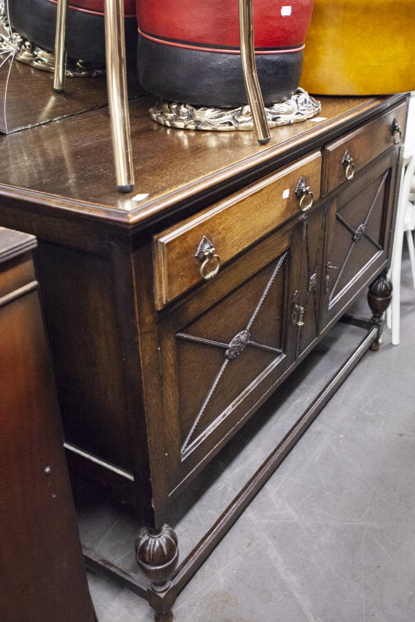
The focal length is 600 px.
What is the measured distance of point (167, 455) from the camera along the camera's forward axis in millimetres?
1134

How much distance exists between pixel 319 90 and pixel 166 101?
500 mm

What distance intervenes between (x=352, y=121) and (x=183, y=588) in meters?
1.17

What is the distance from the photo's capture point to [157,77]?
1213 mm

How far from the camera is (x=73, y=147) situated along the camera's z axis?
1.16 metres

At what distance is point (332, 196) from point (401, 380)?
90 centimetres

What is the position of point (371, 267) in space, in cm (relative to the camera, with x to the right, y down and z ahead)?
(55, -15, 199)

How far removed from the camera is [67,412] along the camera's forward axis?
3.91ft

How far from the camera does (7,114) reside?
1261 millimetres

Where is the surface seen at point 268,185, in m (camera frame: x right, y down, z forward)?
(0.12, -0.25, 1.17)

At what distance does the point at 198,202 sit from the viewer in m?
1.00

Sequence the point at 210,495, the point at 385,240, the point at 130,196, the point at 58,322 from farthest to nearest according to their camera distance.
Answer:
the point at 385,240 → the point at 210,495 → the point at 58,322 → the point at 130,196

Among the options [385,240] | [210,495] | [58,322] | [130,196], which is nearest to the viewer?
[130,196]

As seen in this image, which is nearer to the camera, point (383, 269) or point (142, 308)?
point (142, 308)

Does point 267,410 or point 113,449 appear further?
point 267,410

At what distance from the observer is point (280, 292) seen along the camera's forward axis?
141cm

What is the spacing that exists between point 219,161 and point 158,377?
15.9 inches

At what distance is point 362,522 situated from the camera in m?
1.58

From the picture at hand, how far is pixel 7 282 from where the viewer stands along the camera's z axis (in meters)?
0.82

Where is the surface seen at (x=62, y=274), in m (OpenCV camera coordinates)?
(-0.25, -0.06, 1.02)

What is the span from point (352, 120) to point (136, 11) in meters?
0.57

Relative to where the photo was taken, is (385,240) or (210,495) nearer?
(210,495)

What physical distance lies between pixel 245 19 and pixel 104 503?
124 centimetres
